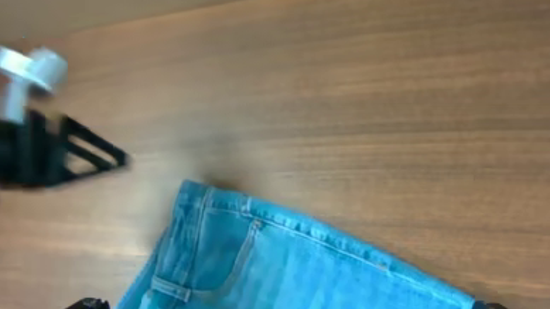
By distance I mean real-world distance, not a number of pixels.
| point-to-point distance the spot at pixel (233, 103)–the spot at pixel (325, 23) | 15.3 centimetres. |
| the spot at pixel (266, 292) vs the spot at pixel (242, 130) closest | The spot at pixel (266, 292). |
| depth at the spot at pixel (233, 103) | 57.4 centimetres. |
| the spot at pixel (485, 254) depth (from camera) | 38.5 centimetres. |
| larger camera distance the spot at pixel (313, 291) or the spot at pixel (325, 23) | The spot at pixel (325, 23). |
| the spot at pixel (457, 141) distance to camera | 43.9 centimetres. |
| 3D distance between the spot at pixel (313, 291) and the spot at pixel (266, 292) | 4.6 centimetres. |
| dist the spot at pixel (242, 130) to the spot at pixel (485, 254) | 29.6 centimetres. |
